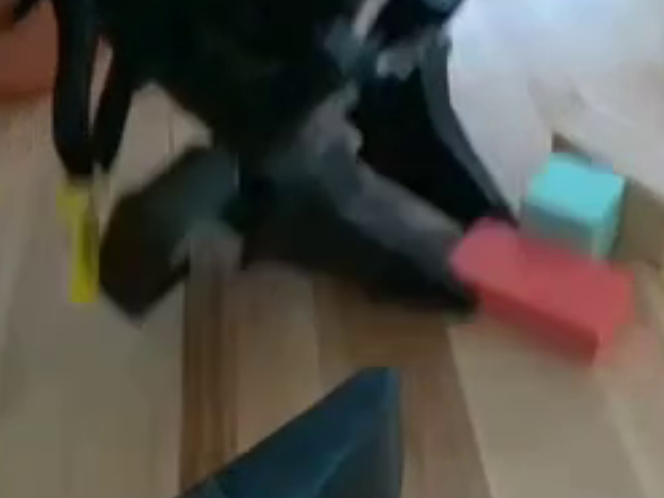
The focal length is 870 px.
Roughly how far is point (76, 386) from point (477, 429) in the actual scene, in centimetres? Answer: The vector from point (76, 386) to point (477, 429) has a length of 12.9 cm.
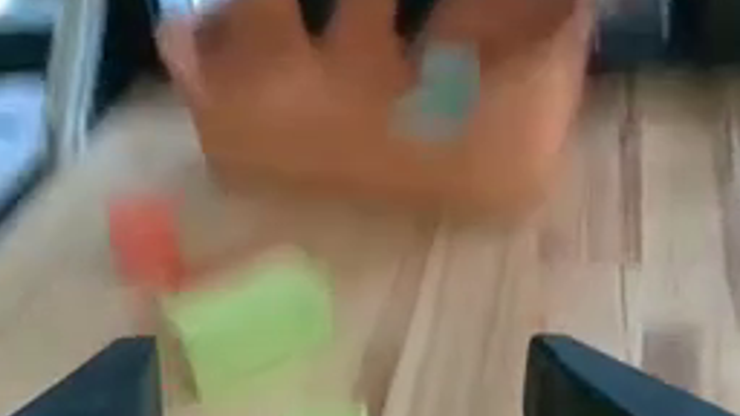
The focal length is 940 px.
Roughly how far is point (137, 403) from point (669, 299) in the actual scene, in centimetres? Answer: The vector from point (137, 403) to point (669, 299) has a length of 32.5 cm.
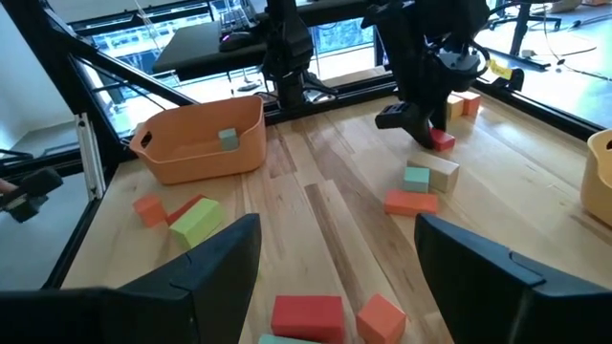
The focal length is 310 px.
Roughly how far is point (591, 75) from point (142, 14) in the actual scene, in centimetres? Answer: The vector from point (591, 75) to point (142, 14) has a length of 359.2 cm.
